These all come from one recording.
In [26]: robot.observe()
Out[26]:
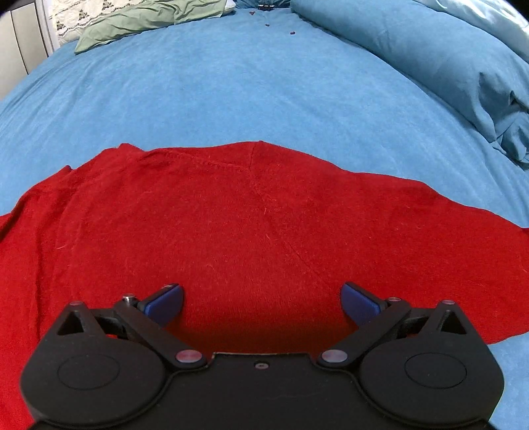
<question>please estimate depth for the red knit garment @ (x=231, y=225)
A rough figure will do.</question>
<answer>15 centimetres</answer>
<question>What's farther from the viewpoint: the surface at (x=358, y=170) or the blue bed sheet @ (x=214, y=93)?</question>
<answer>the blue bed sheet @ (x=214, y=93)</answer>
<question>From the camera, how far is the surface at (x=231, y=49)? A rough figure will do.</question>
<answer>37 centimetres</answer>
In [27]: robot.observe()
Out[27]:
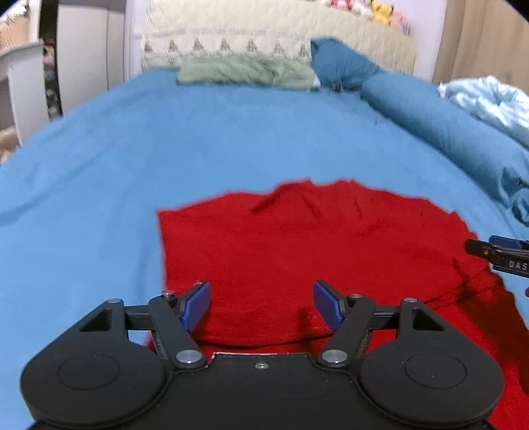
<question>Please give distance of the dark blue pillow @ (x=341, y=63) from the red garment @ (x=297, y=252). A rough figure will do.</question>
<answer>135 centimetres</answer>
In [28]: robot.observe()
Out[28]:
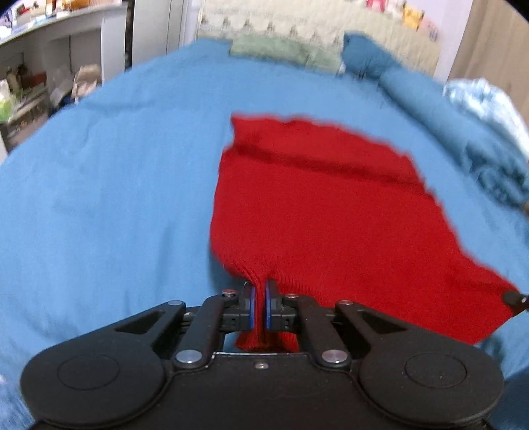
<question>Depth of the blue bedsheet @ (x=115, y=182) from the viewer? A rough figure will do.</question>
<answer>30 centimetres</answer>
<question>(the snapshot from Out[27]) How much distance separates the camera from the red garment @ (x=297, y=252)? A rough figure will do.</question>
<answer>24 centimetres</answer>
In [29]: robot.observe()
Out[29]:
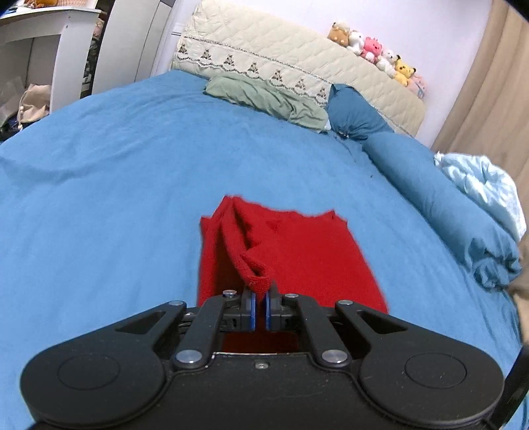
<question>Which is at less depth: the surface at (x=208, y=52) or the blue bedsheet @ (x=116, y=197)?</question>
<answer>the blue bedsheet @ (x=116, y=197)</answer>
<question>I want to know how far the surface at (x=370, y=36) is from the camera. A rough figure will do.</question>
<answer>118 centimetres</answer>
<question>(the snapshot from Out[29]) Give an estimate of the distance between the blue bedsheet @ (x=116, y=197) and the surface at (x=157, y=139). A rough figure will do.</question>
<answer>23 centimetres</answer>
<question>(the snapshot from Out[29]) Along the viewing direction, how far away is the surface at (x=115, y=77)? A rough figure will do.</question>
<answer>86 centimetres</answer>
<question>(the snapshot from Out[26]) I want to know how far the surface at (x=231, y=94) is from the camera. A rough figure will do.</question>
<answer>26 centimetres</answer>
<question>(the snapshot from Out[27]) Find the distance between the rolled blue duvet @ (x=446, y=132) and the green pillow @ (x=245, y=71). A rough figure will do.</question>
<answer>83 centimetres</answer>
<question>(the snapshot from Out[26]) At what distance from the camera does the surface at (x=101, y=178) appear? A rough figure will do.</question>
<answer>18 centimetres</answer>
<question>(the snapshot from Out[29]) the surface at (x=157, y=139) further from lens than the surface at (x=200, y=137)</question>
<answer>no</answer>
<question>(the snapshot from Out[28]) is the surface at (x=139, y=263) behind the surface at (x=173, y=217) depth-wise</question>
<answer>no</answer>
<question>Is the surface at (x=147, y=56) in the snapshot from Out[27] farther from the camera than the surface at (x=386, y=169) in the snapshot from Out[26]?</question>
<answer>yes</answer>
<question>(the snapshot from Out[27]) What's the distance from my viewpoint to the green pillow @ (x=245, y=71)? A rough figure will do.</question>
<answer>91 centimetres</answer>
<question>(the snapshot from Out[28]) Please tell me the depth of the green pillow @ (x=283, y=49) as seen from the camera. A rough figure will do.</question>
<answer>107 centimetres</answer>
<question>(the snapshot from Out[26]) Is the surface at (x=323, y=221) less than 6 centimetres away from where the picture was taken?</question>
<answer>no</answer>
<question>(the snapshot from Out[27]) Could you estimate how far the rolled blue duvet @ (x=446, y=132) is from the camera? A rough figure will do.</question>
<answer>53 centimetres</answer>
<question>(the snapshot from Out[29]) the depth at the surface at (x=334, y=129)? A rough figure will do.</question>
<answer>134 centimetres</answer>
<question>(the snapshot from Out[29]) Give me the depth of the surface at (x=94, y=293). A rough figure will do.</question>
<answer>18 centimetres</answer>
